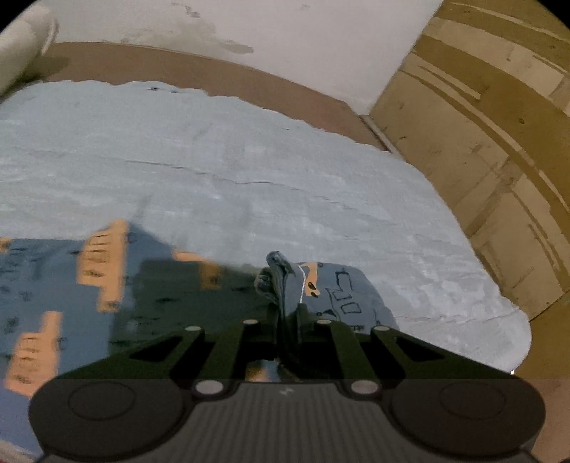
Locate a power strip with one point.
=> This photo doesn't show any power strip.
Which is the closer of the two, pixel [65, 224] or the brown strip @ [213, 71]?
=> pixel [65, 224]
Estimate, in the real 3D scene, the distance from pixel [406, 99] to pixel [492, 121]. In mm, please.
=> 533 millimetres
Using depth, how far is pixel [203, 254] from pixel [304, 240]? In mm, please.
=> 130 millimetres
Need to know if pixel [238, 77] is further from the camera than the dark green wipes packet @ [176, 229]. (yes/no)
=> I can't tell, because I don't see any dark green wipes packet.
